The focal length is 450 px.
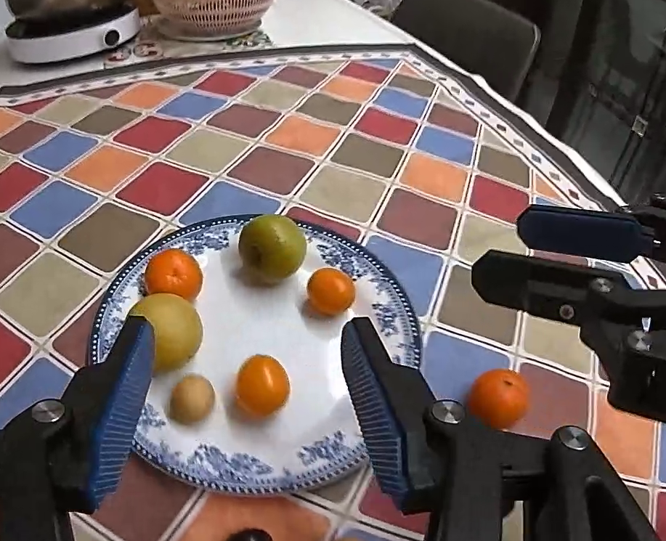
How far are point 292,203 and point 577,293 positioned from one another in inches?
11.93

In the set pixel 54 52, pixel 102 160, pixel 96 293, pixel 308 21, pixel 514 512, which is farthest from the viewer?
pixel 308 21

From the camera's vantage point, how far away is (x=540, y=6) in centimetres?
134.7

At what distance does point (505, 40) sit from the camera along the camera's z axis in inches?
26.79

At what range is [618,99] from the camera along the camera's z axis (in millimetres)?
1177

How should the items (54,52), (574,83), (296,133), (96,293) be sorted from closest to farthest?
(96,293), (296,133), (54,52), (574,83)

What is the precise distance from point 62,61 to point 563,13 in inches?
62.23

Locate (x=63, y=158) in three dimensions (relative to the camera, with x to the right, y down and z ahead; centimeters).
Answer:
(-28.4, -11.5, 40.1)

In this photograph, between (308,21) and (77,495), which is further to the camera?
(308,21)

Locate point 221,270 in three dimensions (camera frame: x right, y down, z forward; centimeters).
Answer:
(-8.2, 0.1, 32.6)

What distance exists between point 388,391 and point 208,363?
20.1 cm

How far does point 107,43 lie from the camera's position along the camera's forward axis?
0.565m

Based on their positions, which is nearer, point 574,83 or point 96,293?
point 96,293

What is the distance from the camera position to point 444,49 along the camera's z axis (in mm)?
767

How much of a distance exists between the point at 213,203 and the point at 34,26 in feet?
1.719

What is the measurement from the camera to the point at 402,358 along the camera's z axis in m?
0.287

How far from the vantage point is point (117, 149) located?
42.2 centimetres

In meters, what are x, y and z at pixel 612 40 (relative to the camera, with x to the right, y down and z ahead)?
(0.959, -0.684, 1.106)

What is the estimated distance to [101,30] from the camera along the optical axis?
54.7 centimetres

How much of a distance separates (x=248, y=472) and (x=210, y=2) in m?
0.646

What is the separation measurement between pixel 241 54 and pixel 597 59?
4.072 feet

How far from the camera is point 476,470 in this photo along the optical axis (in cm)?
7.4

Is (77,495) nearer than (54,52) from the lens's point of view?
Yes
